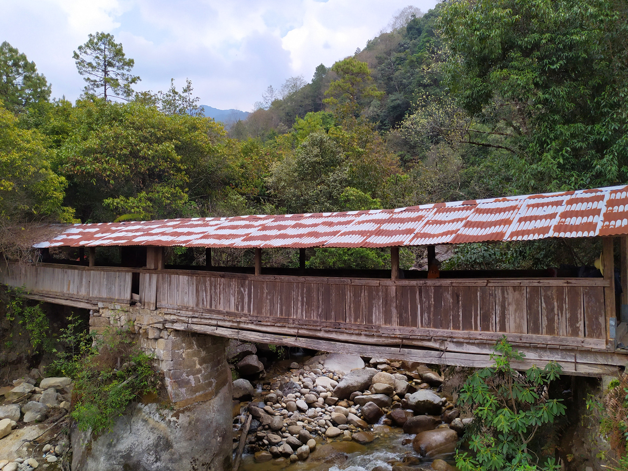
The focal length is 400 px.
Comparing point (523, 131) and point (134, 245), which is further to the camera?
point (523, 131)

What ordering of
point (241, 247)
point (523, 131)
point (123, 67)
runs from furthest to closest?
point (123, 67) > point (523, 131) > point (241, 247)

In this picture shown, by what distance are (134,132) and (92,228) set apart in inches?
231

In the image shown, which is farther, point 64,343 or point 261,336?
point 64,343

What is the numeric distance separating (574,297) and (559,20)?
7.63 metres

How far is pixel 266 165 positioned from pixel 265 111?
26955 mm

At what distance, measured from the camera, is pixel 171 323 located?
32.9ft

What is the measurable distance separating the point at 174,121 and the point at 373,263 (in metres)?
10.9

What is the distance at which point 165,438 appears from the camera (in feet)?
30.8

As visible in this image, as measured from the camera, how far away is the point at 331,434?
11.8 metres

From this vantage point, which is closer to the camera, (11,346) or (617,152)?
(617,152)

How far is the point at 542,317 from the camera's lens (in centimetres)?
601

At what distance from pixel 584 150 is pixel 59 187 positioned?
16.9m

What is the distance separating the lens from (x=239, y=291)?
356 inches

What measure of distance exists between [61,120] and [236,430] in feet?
52.3

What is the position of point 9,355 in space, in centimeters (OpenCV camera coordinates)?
(-1005, 397, 1349)

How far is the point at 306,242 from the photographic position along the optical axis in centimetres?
752

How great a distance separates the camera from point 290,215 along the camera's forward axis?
9694 mm

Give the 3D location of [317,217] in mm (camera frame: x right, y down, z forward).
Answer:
(88, -403, 8989)

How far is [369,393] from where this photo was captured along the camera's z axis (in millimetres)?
13974

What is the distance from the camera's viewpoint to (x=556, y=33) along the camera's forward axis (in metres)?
10.0

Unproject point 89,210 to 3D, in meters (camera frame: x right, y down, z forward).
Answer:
(-10.31, -1.13, 18.84)

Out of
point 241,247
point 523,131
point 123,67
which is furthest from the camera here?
point 123,67
